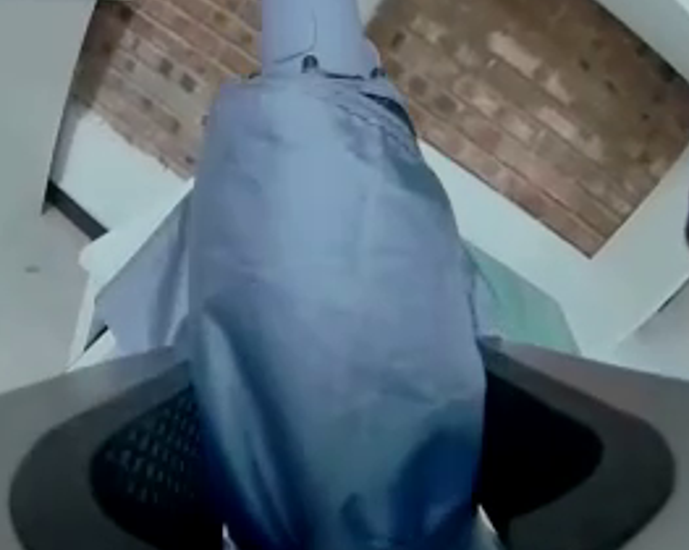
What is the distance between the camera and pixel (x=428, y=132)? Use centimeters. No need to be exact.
It's roughly 81 centimeters from the lens.
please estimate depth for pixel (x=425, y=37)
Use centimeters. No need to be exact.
69 centimeters.
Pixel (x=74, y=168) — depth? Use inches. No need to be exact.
I'd say 41 inches.
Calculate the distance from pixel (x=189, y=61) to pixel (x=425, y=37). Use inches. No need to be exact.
Looks like 22 inches.
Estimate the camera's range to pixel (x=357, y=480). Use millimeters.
It's about 76 millimeters away.
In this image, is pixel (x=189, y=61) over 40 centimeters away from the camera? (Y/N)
Y
